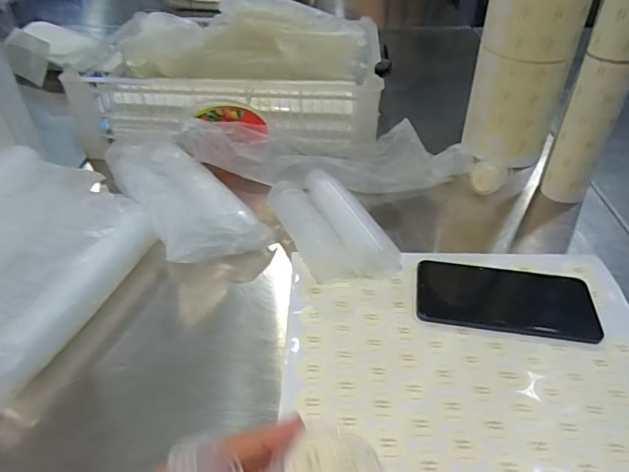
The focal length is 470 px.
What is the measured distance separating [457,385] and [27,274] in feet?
1.269

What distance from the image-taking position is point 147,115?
624 mm

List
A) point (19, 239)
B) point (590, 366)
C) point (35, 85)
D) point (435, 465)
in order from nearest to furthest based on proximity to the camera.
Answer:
point (435, 465) → point (590, 366) → point (19, 239) → point (35, 85)

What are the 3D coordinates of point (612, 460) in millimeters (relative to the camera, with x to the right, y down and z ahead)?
(205, 154, 326)

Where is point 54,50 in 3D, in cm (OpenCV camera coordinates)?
(-47.4, -33.8, 86.3)

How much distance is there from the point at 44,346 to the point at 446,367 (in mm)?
330

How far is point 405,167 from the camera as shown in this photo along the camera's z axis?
629 millimetres

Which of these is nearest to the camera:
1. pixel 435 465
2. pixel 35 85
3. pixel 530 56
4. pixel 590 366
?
pixel 435 465

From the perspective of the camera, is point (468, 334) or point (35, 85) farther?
point (35, 85)

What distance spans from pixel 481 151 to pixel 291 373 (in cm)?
42.2

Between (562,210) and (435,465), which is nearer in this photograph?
(435,465)

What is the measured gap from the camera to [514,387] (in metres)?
0.375

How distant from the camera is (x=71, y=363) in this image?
416 mm

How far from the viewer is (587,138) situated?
51.3cm

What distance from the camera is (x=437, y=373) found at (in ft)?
1.270

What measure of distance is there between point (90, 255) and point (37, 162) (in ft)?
0.521

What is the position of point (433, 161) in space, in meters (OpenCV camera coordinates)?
(0.158, -0.098, 0.629)

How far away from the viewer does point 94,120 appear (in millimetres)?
633

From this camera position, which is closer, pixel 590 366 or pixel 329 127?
pixel 590 366

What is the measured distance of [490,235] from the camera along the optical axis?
0.547m

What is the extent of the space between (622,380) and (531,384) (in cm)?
7.8

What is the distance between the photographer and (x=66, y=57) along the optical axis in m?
0.876

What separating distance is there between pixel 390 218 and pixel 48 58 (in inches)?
28.36
